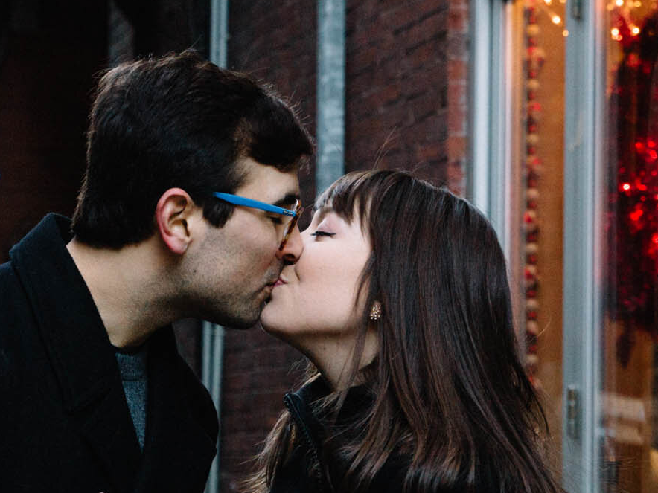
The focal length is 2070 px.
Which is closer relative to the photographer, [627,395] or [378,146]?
[627,395]

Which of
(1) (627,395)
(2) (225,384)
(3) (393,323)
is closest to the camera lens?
(3) (393,323)

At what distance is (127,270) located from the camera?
2.87 meters

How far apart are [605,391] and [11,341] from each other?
417cm

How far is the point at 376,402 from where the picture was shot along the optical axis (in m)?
3.01

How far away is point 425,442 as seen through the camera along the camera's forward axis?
2.92 metres

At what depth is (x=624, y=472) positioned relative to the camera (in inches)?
258

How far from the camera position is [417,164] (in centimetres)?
764

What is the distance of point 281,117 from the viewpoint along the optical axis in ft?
9.44

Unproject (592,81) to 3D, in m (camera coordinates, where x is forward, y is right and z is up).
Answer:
(6.85, 0.86, 0.54)

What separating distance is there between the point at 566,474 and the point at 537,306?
66cm

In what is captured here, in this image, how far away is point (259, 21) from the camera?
9.33 meters

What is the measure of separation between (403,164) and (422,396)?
193 inches

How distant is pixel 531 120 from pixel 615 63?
0.63 m

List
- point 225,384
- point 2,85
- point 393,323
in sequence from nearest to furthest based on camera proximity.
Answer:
point 393,323 < point 225,384 < point 2,85

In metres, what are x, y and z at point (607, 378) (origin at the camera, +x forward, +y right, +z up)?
(6.69, 0.88, -0.42)

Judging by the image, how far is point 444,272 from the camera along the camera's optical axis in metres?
3.07

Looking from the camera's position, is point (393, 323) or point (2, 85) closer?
point (393, 323)

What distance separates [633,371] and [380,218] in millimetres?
3519

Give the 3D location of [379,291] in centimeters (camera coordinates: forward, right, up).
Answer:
(308, 7, -7)

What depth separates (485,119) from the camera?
24.3 feet

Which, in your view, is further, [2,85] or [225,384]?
[2,85]

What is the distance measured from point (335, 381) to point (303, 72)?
5.55 metres
